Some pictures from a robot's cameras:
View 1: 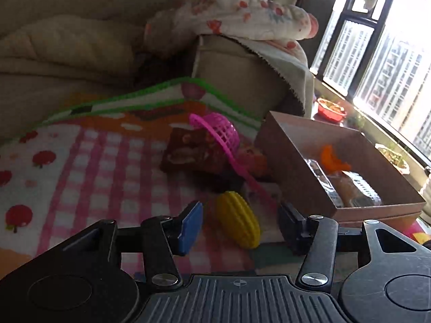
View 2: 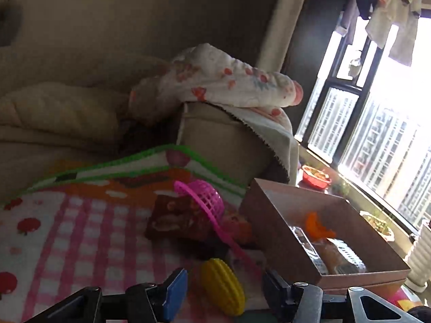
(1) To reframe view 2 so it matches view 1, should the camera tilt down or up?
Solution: Down
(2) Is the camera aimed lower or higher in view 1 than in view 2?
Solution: Lower
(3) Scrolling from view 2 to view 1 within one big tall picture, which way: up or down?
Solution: Down
